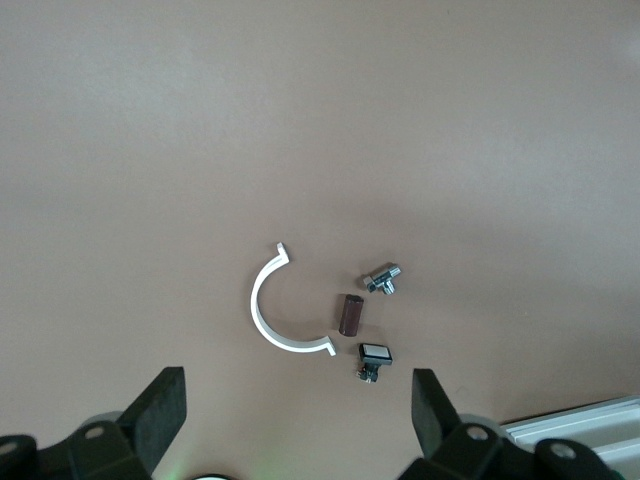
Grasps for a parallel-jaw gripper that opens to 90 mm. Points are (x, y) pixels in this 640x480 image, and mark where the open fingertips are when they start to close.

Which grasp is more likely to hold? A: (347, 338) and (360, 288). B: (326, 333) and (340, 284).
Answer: A

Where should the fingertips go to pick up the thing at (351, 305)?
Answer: [[335, 311], [364, 315]]

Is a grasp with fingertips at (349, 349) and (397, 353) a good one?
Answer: Yes

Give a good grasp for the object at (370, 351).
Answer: [[349, 350], [394, 362]]

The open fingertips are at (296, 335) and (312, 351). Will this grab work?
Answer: Yes

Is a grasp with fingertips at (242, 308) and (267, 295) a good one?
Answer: Yes

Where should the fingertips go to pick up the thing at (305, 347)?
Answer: [[251, 324], [269, 315]]

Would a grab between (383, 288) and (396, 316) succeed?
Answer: No

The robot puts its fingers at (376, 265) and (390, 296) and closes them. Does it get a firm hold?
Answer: Yes

